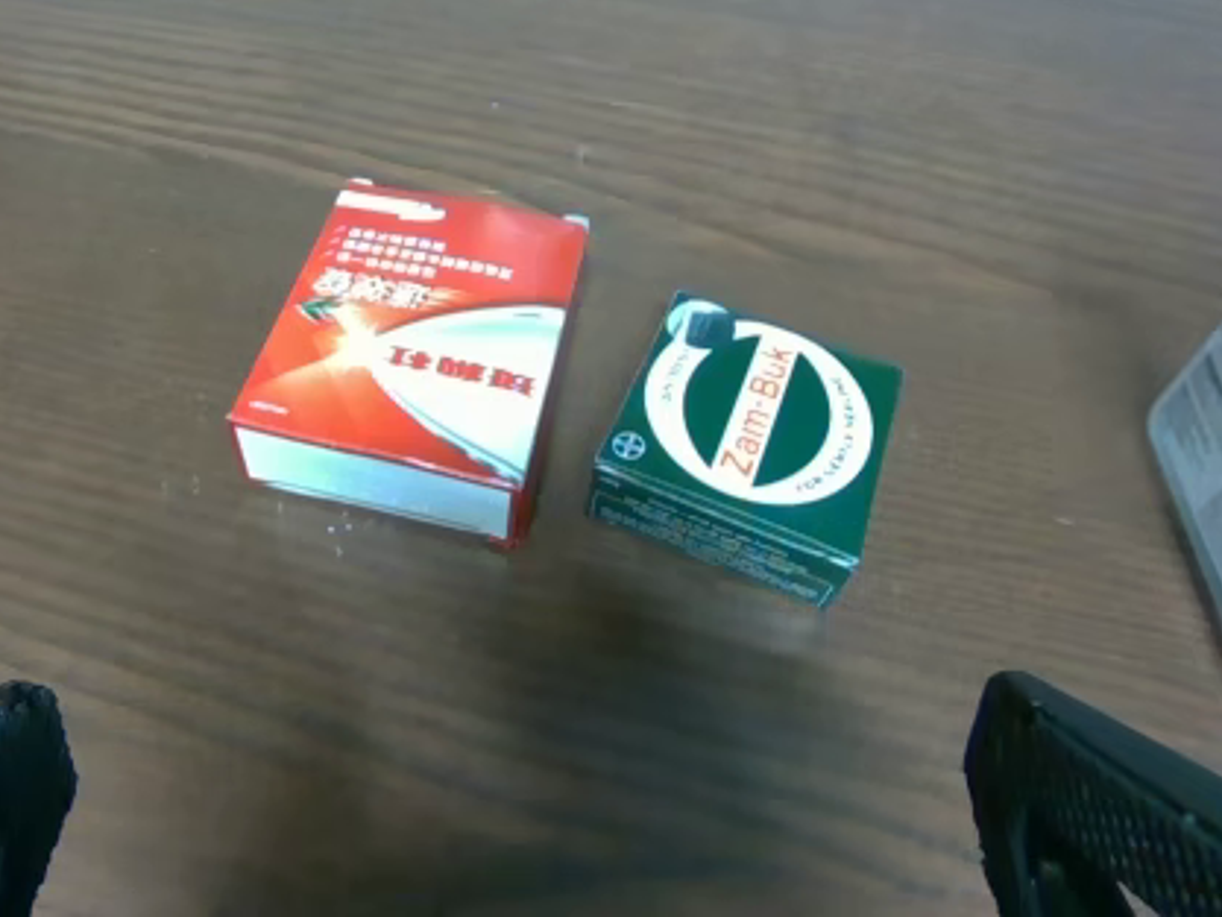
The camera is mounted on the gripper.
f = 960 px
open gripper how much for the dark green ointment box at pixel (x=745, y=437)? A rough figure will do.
61 mm.

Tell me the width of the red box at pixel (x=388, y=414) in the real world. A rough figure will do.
69 mm.

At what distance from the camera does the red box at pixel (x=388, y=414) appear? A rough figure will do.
223 mm.

